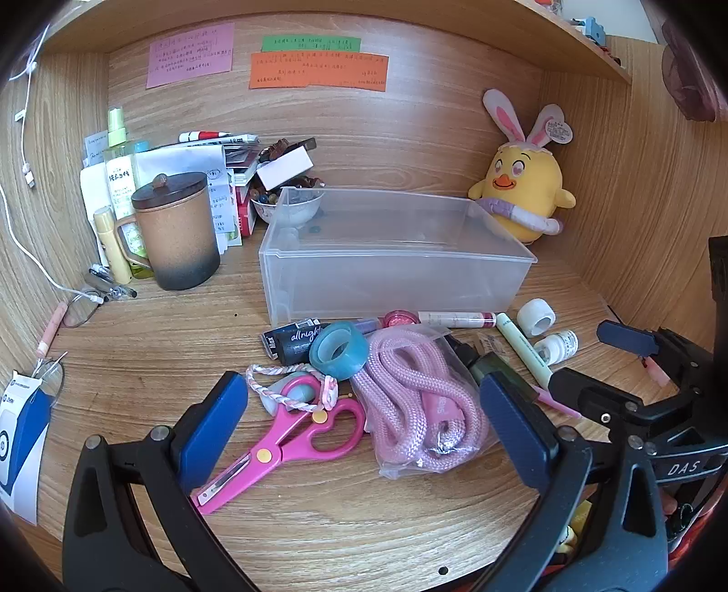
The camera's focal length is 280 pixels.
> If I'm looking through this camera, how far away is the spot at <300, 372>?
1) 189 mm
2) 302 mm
1
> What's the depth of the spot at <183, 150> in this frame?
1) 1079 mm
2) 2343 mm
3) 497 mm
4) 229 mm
4
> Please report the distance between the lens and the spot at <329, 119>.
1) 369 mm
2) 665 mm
1
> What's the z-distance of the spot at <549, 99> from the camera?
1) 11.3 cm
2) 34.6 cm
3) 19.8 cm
2
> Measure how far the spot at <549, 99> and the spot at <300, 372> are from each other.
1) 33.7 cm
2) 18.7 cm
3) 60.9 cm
3
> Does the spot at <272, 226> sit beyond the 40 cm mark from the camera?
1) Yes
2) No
2
